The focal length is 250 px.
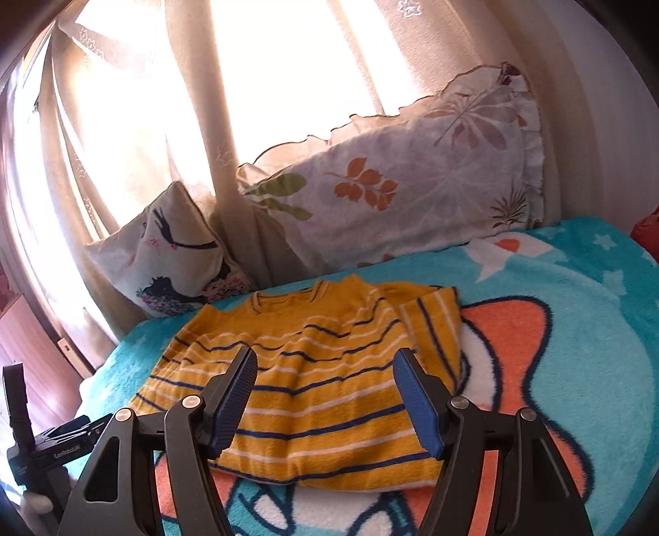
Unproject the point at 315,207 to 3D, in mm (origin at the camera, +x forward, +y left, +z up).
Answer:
(354, 15, 109)

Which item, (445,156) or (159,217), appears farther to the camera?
(159,217)

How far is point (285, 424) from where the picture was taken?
0.18 meters

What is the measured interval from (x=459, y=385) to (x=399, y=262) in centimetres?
22.3

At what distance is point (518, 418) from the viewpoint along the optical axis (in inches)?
2.24

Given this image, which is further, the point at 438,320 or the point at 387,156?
the point at 387,156

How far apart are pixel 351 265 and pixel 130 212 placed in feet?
1.73

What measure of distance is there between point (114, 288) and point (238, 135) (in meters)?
0.60

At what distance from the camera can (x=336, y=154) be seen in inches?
12.16

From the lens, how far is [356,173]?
310 mm

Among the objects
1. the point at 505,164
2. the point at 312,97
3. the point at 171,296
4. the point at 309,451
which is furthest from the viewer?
the point at 171,296

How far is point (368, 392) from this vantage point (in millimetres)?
176

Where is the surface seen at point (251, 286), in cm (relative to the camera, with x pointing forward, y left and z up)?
(52.5, 15.8, -0.7)

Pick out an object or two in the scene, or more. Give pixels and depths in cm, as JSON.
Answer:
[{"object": "curtains", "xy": [174, 103], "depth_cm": 31.7}, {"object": "frilled pillow", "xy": [396, 181], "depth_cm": 30.5}]

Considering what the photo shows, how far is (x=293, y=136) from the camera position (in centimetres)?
34.4

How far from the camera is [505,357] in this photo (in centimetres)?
18.6

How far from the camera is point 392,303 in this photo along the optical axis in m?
0.29

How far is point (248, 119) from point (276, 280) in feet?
1.09
